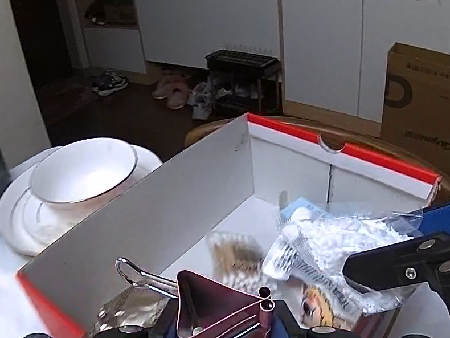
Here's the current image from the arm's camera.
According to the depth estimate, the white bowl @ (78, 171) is 45 cm from the camera.
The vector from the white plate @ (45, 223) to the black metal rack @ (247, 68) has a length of 175 cm.
